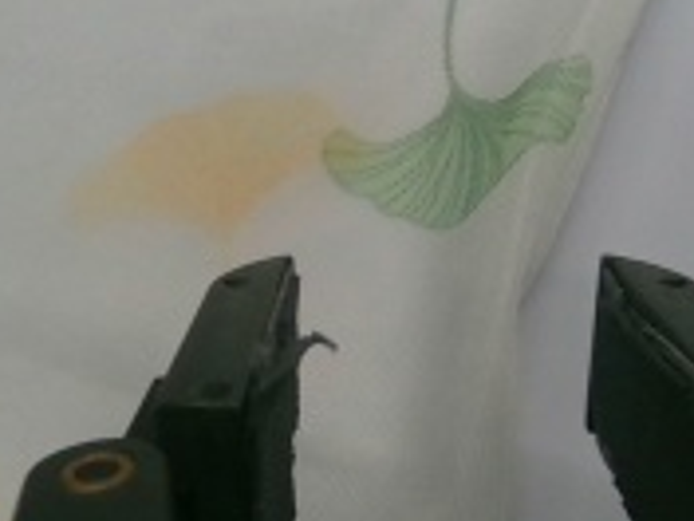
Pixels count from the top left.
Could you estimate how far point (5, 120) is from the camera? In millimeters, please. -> 174
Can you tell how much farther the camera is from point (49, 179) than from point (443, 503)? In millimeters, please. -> 33
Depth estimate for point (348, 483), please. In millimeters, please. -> 135
